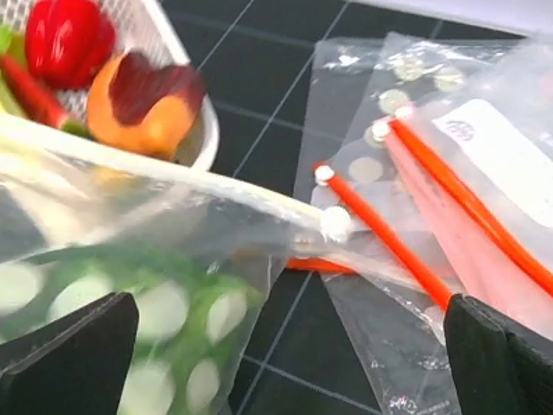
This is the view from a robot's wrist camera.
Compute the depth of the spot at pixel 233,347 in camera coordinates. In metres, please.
~0.322 metres.

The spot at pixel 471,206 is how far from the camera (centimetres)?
~41.5 centimetres.

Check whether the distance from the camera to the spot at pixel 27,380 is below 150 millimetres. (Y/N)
Y.

